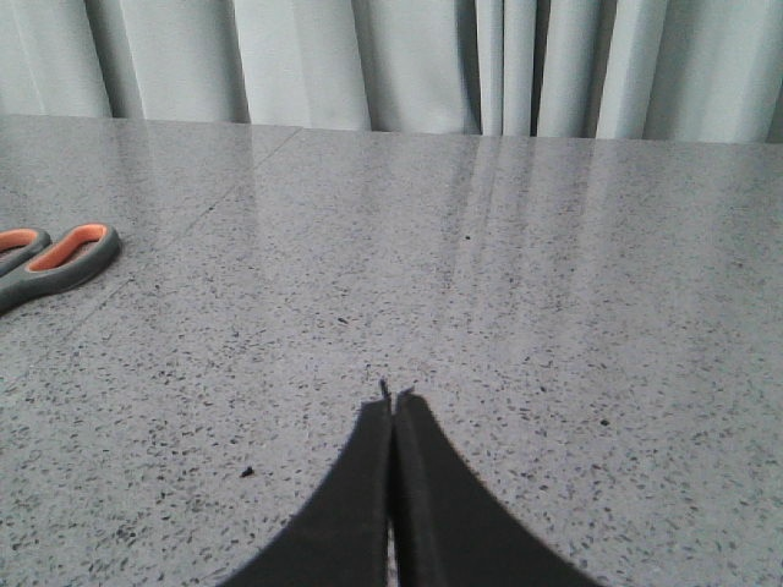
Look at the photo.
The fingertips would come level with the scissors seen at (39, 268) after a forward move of 0.208 metres.
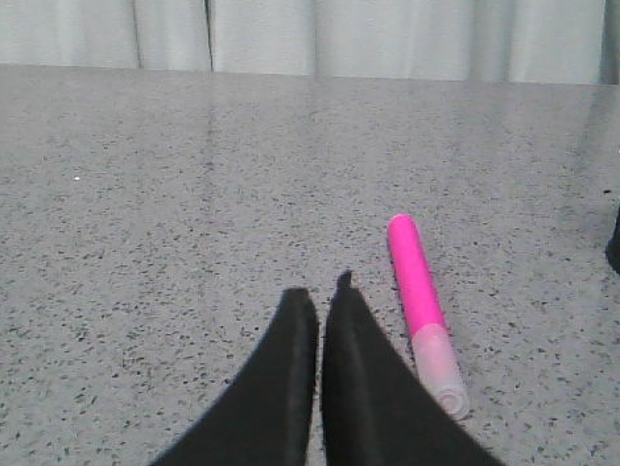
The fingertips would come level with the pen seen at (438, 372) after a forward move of 0.097 metres.
